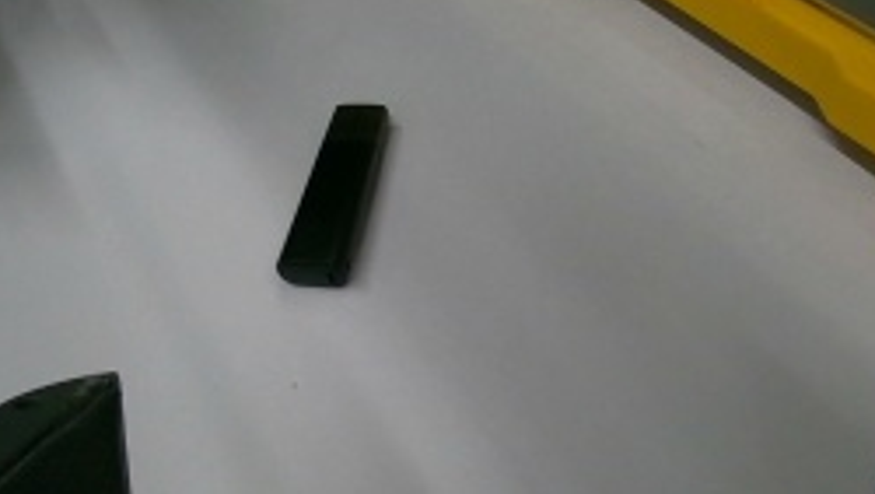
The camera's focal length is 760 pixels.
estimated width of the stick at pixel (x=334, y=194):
19 millimeters
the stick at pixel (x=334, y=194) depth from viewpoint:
204 millimeters
